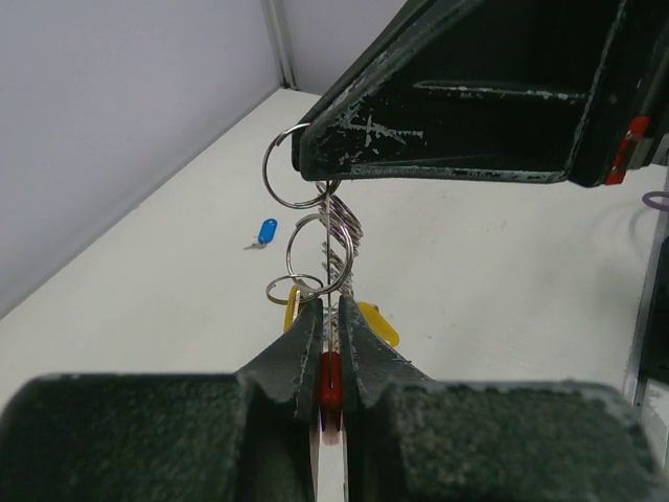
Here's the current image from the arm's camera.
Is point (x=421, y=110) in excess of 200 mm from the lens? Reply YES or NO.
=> NO
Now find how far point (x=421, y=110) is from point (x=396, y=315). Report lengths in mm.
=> 385 mm
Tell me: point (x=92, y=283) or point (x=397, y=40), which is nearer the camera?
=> point (x=397, y=40)
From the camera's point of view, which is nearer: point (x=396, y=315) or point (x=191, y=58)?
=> point (x=396, y=315)
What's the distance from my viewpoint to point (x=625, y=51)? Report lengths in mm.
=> 104 mm
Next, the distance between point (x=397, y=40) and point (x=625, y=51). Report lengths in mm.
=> 58 mm
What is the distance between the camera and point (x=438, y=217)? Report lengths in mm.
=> 570 mm
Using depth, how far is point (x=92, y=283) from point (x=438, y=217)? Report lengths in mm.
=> 496 mm
